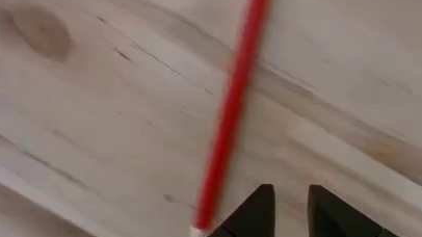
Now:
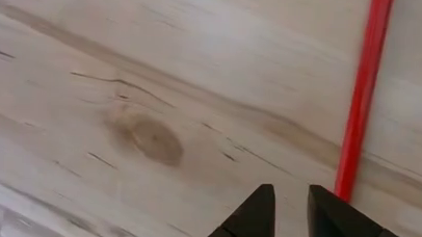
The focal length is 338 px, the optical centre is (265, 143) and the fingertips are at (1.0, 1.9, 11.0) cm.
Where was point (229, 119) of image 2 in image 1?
[125, 14]
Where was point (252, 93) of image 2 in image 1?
out of view
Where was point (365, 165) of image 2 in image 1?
[258, 73]
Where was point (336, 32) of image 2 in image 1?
out of view
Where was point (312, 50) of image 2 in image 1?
out of view
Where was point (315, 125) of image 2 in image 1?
[211, 27]
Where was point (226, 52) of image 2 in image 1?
out of view
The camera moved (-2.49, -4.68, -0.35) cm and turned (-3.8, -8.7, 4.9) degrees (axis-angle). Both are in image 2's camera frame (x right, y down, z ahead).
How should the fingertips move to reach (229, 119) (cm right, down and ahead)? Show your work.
Same point in image 1: (125, 14)
Lens distortion: small
Corrected for the turn = (125, 14) rotated by (3.8, 8.7, -4.9) degrees = (168, 5)
Parallax in y = 5 − 119 = -114 px
Pixels from centre = 5 − 143 = -138 px
Depth = (focal length × move down − pixels from centre × move ahead) ÷ parallax = (338 × (-4.68) − (-138) × (-0.35)) ÷ (-114) = (-1581.84 − 48.3) ÷ (-114) = -1630.14 ÷ (-114) = 14.3 cm
Right of the camera = (x − centre x) × depth ÷ focal length = (229 − 265) × 14.3 ÷ 338 = -1.5 cm
Down from the camera = (y − centre y) × depth ÷ focal length = (119 − 143) × 14.3 ÷ 338 = -1.0 cm
From the fingertips = (right, down, depth) − fingertips = (-1.5, -1.0, 14.3) − (1.0, 1.9, 11.0) = (-2.5, -2.9, 3.3) cm
Between the fingers? no
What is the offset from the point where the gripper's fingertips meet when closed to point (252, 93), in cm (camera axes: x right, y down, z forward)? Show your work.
Same point in image 1: out of view, so can't triangulate
Depth by eye ≈ 13.8 cm
Right of the camera = (x − centre x) × depth ÷ focal length = (252 − 265) × 13.8 ÷ 338 = -0.5 cm
Down from the camera = (y − centre y) × depth ÷ focal length = (93 − 143) × 13.8 ÷ 338 = -2.0 cm
From the fingertips = (right, down, depth) − fingertips = (-0.5, -2.0, 13.8) − (1.0, 1.9, 11.0) = (-1.5, -3.9, 2.8) cm
Between the fingers? no
